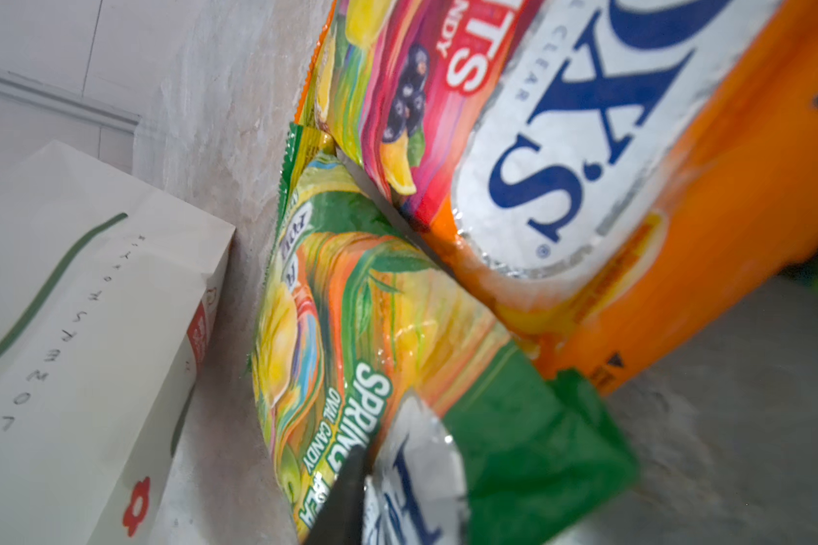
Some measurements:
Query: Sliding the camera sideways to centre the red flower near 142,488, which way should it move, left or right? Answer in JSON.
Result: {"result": "left"}
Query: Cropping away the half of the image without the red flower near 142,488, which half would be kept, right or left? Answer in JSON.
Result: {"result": "left"}
